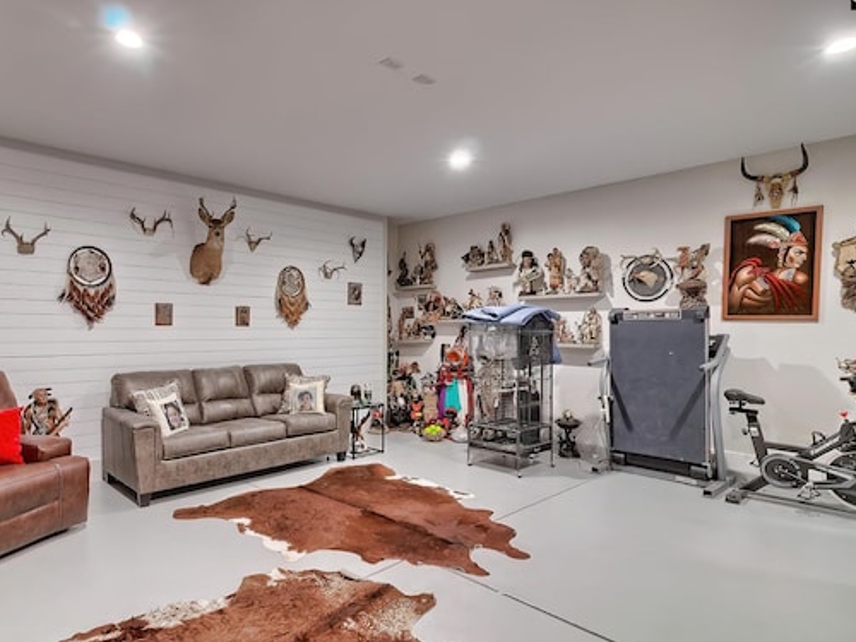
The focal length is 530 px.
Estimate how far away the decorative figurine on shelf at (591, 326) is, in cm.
586.3
